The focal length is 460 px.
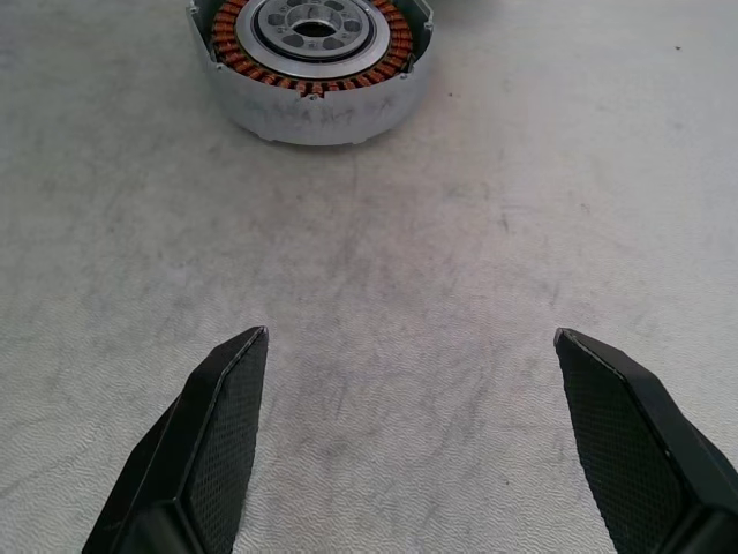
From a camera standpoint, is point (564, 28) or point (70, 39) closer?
point (70, 39)

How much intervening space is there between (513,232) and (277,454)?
0.114m

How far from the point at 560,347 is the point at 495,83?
149mm

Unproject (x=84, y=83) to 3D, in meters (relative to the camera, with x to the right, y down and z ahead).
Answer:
(-0.111, -0.075, 0.179)

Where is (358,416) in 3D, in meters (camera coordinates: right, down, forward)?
(-0.002, 0.042, 0.132)

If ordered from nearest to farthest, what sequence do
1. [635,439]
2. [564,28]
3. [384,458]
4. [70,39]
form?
[635,439] → [384,458] → [70,39] → [564,28]

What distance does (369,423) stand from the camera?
13.1cm

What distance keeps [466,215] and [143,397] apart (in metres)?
0.125

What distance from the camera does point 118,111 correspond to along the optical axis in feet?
0.580

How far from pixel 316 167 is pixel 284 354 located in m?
0.076

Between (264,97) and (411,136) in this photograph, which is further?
(411,136)

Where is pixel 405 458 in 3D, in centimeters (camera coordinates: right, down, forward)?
(1.2, 5.3, 12.8)

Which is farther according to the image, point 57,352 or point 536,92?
point 536,92

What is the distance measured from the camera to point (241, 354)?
8.6cm

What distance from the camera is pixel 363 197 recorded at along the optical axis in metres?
0.172

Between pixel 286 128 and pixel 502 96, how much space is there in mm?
102

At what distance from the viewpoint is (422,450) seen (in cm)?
12.9

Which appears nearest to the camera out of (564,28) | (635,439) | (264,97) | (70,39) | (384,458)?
(635,439)

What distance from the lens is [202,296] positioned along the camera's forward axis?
14.5cm

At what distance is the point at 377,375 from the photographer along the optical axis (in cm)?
13.9

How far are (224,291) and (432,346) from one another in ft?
0.228

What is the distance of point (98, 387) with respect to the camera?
0.128 m

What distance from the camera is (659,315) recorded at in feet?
0.519
